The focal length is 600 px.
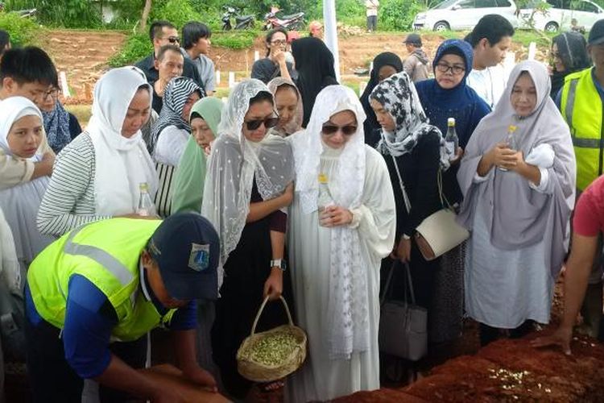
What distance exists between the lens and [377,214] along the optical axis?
2.96m

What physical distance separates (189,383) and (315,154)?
1.29m

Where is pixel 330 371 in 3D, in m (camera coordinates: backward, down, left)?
(-3.03, 0.85, -0.14)

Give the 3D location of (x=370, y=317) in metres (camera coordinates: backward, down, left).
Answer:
(-3.00, 0.57, -0.34)

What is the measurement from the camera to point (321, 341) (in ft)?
9.86

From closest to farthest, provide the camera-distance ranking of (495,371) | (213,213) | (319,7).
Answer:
(495,371)
(213,213)
(319,7)

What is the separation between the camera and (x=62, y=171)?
8.64 feet

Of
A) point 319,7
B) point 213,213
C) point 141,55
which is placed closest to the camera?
point 213,213

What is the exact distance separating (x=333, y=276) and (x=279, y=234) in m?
0.33

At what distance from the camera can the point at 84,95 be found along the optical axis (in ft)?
48.5

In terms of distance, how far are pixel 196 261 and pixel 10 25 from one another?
1739 centimetres

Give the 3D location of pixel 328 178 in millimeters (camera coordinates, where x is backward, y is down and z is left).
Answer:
(-2951, -112, -132)

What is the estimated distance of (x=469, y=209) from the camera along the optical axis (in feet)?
11.4

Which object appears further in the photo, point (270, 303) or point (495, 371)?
point (270, 303)

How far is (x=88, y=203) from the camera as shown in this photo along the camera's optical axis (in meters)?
2.68

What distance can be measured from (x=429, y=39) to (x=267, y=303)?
61.8 ft

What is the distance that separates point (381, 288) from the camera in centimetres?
350

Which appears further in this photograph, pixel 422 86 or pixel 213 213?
pixel 422 86

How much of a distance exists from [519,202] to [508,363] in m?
1.15

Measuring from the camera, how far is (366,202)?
2.97 m

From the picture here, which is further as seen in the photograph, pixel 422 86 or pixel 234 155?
pixel 422 86

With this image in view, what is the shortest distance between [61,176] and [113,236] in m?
0.87

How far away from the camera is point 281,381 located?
285 centimetres
